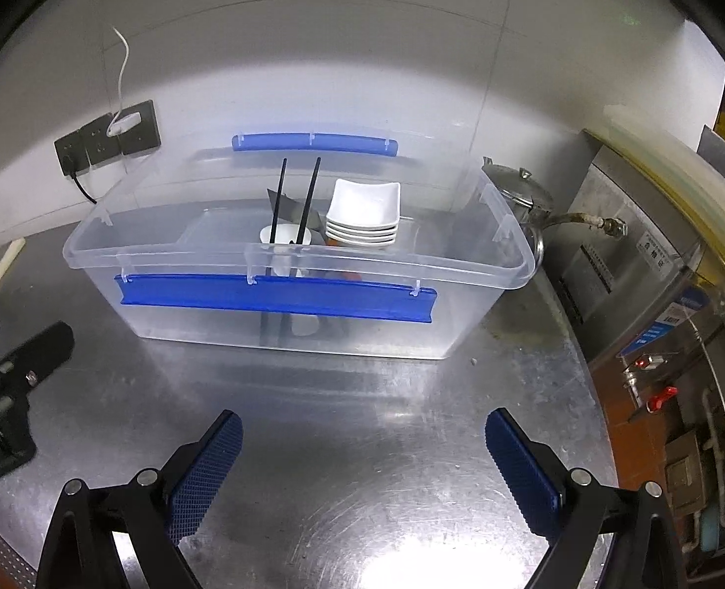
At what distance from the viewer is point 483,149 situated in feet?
1.25

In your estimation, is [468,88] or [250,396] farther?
[468,88]

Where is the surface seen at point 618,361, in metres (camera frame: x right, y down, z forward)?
(0.277, 0.063, 0.234)

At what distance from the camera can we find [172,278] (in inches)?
6.50

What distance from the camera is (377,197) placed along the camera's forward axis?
0.32 metres

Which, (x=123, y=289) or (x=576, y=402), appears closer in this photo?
(x=123, y=289)

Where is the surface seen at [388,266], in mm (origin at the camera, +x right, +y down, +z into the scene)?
(14, -15, 159)

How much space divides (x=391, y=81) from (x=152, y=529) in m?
0.45

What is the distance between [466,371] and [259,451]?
0.18 meters

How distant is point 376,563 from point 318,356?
0.16 metres

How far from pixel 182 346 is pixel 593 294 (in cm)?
44.2

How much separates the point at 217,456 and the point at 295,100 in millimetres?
414

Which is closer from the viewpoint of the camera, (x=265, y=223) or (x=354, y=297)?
(x=354, y=297)

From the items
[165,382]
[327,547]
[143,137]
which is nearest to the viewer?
[327,547]

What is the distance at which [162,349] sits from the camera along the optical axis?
8.79 inches

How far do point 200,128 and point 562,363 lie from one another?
54.4 cm

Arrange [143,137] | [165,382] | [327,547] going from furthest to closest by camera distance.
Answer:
1. [143,137]
2. [165,382]
3. [327,547]

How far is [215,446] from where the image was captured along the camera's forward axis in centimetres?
7.8

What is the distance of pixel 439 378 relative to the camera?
0.24m

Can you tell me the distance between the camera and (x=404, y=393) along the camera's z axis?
0.22 meters

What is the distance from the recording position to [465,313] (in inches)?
7.68

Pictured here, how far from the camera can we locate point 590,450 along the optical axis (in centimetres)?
20.1

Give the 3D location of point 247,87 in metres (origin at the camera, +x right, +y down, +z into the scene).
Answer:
(-0.152, -0.284, 0.317)
